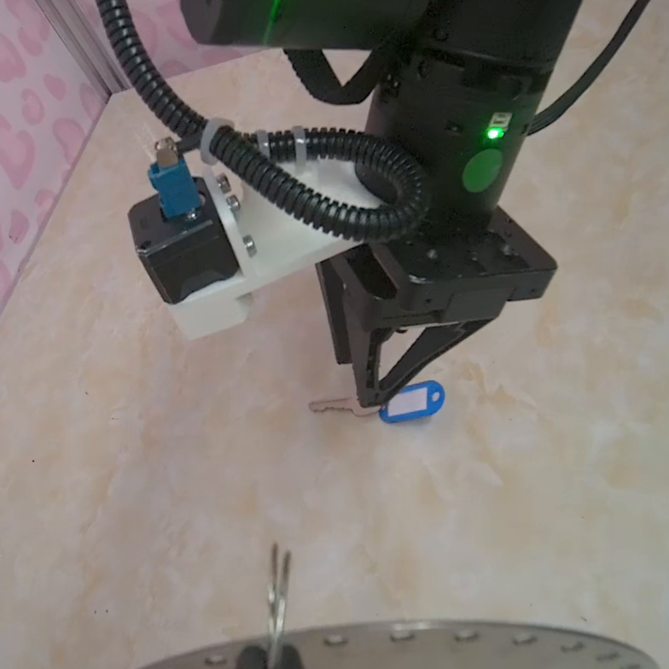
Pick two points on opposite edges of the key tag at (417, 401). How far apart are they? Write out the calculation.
Actual size ~ 4.1 cm
Edge pixels: (381, 411), (443, 394)
Size in pixels = sqrt((443 - 381)**2 + (411 - 394)**2) = 64 px
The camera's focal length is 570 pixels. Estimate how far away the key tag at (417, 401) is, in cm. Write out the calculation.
Depth = focal length * actual size / size in pixels = 570 * 4.1 / 64 = 36.5 cm
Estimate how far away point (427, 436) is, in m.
0.365
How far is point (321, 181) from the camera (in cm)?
19.9
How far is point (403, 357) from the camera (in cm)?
27.7
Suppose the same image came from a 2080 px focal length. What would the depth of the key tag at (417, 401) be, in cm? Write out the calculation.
Depth = focal length * actual size / size in pixels = 2080 * 4.1 / 64 = 133.2 cm
